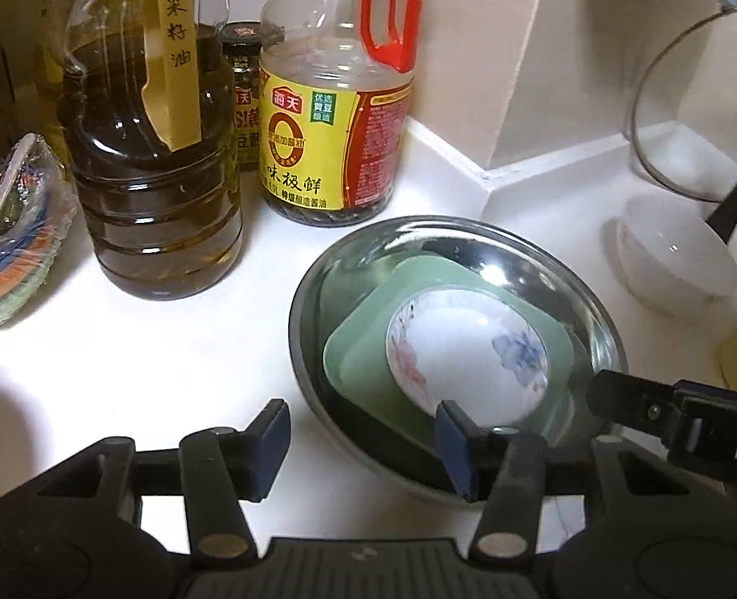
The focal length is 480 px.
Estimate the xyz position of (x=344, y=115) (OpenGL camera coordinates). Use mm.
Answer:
(-15, 117, -288)

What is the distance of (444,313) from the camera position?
0.302 m

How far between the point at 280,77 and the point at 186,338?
6.93 inches

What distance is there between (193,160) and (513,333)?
0.723 ft

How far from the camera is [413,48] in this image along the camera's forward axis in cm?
28.1

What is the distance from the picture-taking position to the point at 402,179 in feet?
1.354

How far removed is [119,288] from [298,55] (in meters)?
0.194

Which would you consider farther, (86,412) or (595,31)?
(595,31)

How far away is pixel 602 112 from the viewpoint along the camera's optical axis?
1.310ft

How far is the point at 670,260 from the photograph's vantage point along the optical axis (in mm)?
361

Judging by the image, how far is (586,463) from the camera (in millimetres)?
86

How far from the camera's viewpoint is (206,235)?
279mm

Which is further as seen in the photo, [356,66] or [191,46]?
[356,66]

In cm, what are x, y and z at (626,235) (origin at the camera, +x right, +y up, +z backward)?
(20.3, 5.0, -33.4)

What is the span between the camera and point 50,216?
0.860ft

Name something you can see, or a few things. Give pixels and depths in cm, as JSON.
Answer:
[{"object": "steel basin", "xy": [580, 285], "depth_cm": 31.0}]

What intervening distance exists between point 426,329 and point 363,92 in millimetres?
154

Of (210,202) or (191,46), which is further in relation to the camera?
(210,202)
